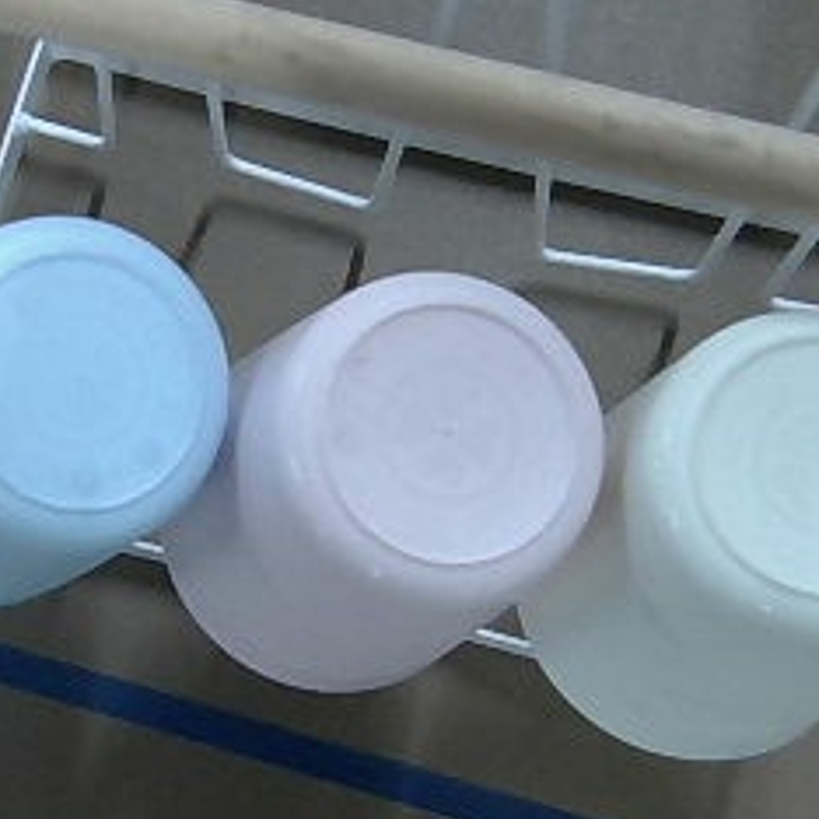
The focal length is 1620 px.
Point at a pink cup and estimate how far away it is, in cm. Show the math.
Location: (407, 477)
Opposite edges: (283, 333), (478, 625)
Apparent span = √((478 − 283)² + (625 − 333)²) = 351 px
Physical span ≈ 5.8 cm
Depth = focal length × physical span ÷ apparent span = 1620 × 5.8 ÷ 351 = 26.8 cm
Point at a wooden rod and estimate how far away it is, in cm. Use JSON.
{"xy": [803, 180], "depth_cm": 25.2}
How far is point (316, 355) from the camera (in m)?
0.26
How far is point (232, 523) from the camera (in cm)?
28.1
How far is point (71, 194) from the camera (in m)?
0.44
